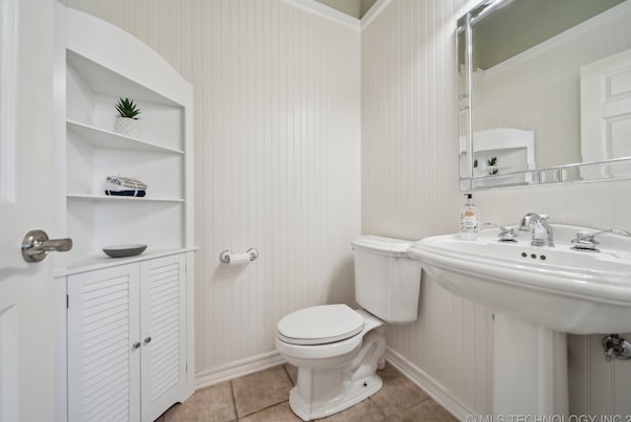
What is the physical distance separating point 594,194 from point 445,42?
948 mm

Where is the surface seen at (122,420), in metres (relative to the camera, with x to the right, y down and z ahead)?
(-0.75, 0.82, 0.97)

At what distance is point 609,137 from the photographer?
0.74m

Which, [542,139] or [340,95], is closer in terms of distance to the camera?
[542,139]

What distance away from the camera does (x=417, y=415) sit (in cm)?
115

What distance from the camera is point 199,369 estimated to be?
1.37 metres

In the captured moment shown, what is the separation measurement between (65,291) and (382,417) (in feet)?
4.57

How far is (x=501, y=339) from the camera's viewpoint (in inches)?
28.8

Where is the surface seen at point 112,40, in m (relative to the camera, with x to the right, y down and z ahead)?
(-0.80, -0.68, 0.97)

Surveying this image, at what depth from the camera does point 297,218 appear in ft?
5.36

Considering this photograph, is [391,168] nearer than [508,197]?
No

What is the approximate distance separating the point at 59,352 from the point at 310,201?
1286mm

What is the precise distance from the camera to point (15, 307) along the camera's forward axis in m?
0.44

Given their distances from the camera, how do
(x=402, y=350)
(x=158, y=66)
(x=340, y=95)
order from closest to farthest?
(x=158, y=66), (x=402, y=350), (x=340, y=95)

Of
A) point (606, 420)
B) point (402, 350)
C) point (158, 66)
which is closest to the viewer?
point (606, 420)

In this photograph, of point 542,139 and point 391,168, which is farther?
point 391,168

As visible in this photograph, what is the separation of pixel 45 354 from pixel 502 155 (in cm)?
154

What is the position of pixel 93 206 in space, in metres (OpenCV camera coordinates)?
(-0.99, -0.02, 1.10)

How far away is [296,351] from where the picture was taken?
107 cm

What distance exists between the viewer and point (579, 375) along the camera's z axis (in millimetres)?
794

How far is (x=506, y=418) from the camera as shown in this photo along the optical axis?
0.72 metres

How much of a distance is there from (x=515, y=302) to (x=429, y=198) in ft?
2.59

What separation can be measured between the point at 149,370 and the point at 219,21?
1.83 meters
